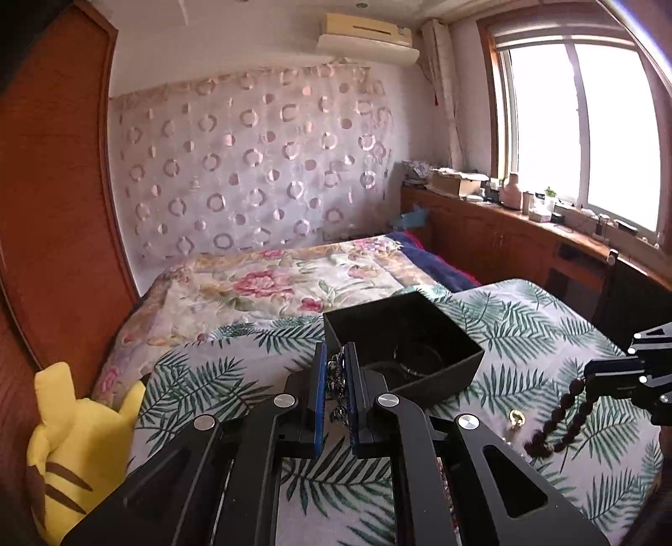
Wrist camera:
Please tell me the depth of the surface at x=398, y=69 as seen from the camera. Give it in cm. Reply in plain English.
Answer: 168cm from the camera.
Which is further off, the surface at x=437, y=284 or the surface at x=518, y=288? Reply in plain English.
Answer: My answer is the surface at x=437, y=284.
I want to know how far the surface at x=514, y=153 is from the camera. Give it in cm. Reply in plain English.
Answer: I'd say 149cm.
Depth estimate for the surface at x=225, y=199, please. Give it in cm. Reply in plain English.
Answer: Maybe 179cm.
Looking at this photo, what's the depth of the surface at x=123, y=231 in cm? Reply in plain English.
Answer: About 156cm.
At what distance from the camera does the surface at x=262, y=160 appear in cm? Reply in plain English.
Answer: 176cm, roughly.
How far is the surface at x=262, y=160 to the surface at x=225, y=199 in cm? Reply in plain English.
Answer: About 42cm, straight-line.
